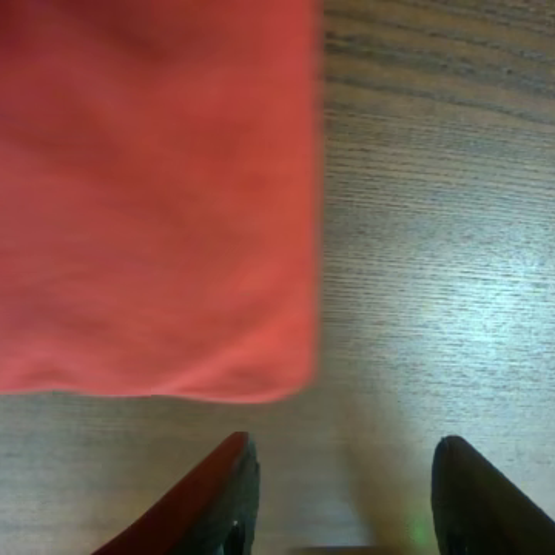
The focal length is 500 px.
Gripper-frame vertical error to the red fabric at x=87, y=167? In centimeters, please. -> Up: 3.1 centimeters.
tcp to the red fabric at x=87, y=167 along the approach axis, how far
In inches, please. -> 4.4 inches.
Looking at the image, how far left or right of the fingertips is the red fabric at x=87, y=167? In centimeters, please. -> Left: 9.6 centimeters.
